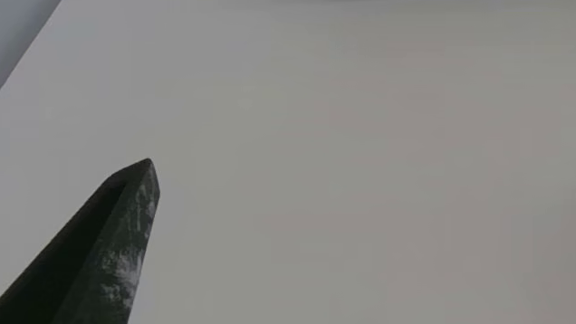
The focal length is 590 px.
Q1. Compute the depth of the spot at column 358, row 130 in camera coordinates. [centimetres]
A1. 31.6 cm.

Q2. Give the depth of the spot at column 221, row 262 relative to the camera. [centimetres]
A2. 26.0 cm.

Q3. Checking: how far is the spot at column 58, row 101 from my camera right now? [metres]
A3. 0.382 m.

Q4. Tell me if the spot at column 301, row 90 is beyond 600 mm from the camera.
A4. No.

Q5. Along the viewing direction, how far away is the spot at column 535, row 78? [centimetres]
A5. 32.9 cm.

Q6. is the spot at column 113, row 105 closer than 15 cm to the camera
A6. No.

